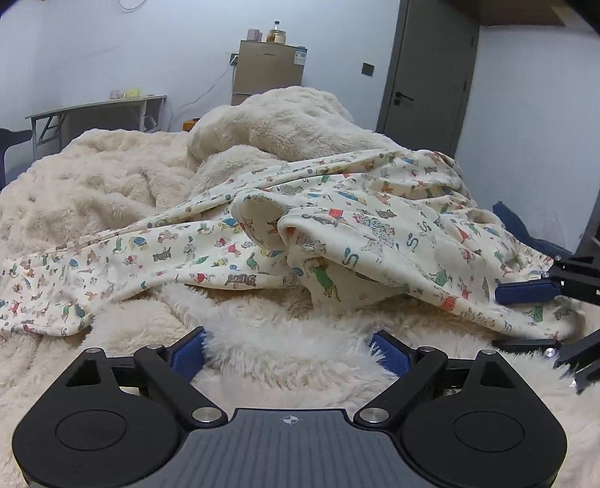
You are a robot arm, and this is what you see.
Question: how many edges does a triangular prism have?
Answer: A triangular prism has nine edges.

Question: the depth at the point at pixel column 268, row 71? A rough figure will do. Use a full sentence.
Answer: The point at pixel column 268, row 71 appears at a camera distance of 1.2 meters.

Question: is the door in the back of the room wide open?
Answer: No, the grey door at the back is closed.

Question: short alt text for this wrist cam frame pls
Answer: Gripper over rumpled, fluffy bedding

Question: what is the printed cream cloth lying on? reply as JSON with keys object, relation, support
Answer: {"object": "printed cream cloth", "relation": "on", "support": "fluffy cream blanket"}

